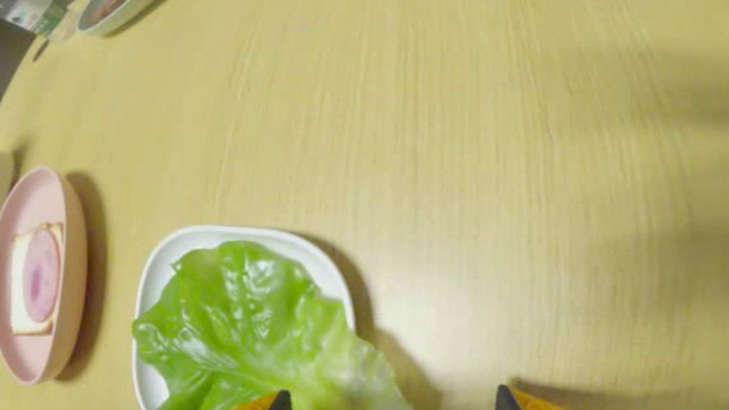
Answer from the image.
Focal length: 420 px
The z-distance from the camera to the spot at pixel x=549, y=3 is 20 cm.
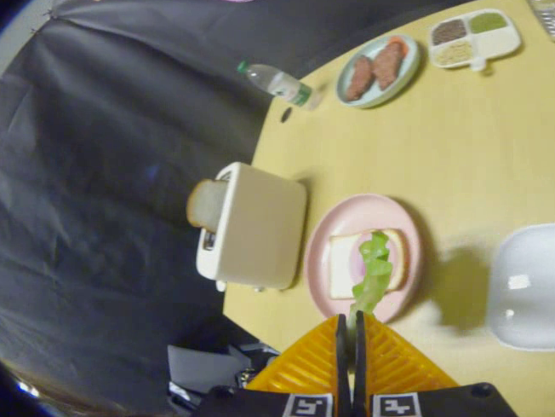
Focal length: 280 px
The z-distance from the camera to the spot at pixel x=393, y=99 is 44 cm.
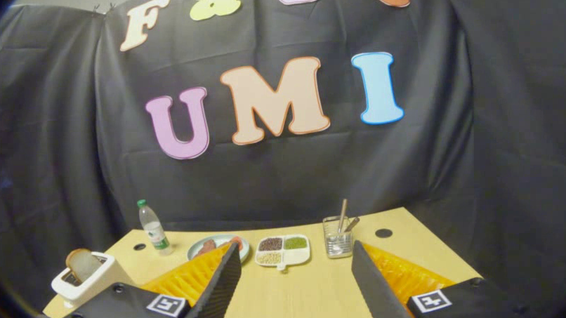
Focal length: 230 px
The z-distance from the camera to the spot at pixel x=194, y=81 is 82 cm.
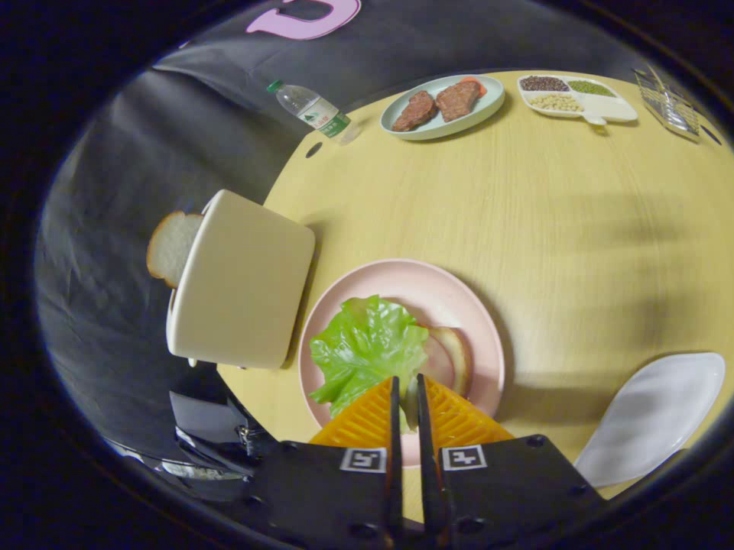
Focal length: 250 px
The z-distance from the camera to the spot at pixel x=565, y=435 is 10 cm.
